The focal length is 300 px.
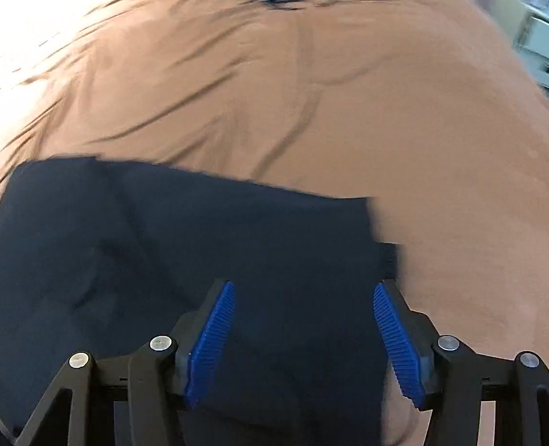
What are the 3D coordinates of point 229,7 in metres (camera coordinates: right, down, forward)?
(-0.100, -0.418, 0.491)

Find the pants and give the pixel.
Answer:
(209, 250)

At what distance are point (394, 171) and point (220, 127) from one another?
19.7 centimetres

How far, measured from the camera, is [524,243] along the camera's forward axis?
23.8 cm

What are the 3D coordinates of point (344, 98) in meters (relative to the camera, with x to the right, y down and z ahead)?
(0.081, -0.148, 0.335)

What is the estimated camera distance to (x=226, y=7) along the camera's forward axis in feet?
1.61

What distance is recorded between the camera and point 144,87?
40.0 cm

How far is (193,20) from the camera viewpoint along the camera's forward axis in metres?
0.48

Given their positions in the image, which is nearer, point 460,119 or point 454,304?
point 454,304

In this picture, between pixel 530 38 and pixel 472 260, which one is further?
pixel 530 38

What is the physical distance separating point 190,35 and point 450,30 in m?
0.46

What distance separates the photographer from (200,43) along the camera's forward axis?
0.43m

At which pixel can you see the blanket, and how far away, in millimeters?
(354, 85), 344 millimeters

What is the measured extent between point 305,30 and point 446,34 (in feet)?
0.80

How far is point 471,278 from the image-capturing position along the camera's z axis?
229 millimetres

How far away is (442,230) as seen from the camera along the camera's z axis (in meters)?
0.25

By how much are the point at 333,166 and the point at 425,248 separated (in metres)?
0.12

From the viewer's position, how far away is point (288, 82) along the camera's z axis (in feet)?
1.17

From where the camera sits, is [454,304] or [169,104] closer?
[454,304]
